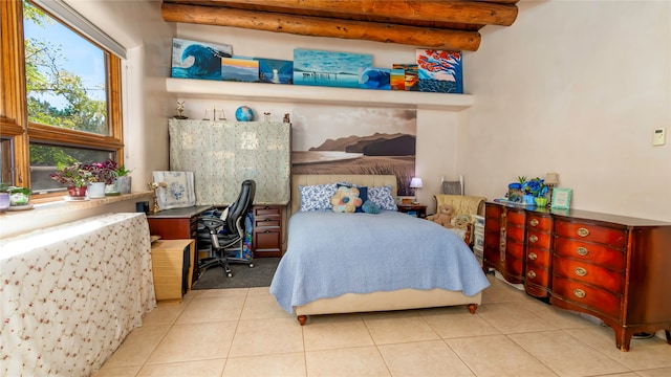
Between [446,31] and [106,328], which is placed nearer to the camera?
[106,328]

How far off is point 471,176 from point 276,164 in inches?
126

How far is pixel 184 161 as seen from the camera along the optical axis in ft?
13.5

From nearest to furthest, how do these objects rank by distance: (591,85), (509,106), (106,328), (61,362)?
(61,362)
(106,328)
(591,85)
(509,106)

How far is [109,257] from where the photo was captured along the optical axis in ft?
6.48

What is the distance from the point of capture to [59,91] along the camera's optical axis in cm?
229

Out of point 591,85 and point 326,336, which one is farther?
point 591,85

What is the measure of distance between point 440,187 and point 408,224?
103 inches

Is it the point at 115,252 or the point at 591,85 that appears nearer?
the point at 115,252

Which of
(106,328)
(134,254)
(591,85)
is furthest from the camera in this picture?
(591,85)

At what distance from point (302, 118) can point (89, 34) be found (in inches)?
107

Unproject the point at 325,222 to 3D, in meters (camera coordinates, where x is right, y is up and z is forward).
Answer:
(-0.10, -0.35, 2.91)

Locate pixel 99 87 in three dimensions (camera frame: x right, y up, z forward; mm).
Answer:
(-2370, 1014, 2857)

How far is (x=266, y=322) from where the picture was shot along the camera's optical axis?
2441 mm

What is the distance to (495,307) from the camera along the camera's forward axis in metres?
2.76

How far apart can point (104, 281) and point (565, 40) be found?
4.75 metres

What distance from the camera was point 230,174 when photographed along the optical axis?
4234 millimetres

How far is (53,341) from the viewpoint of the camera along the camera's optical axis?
1463mm

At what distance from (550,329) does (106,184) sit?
13.3ft

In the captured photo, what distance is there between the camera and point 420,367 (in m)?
1.89

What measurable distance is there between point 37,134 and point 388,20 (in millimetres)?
4320

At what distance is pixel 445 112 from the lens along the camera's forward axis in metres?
5.12

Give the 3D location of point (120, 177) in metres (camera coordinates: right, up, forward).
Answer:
(-2.07, 0.11, 2.74)
